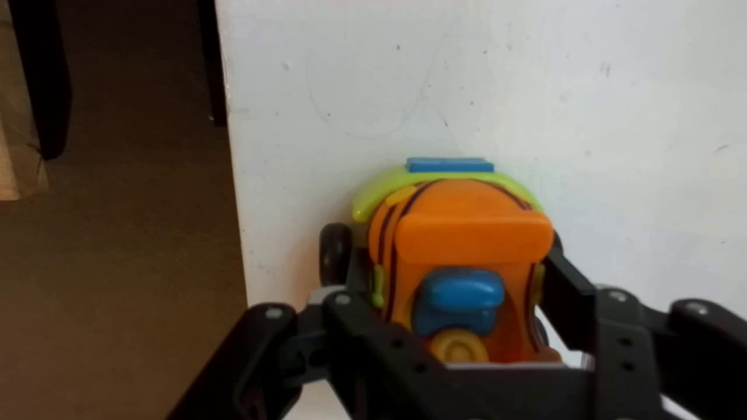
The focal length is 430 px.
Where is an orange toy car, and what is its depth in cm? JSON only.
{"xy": [463, 237], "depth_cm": 13.0}
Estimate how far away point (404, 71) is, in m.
0.161
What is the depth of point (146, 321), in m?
0.979
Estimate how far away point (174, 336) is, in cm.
100.0
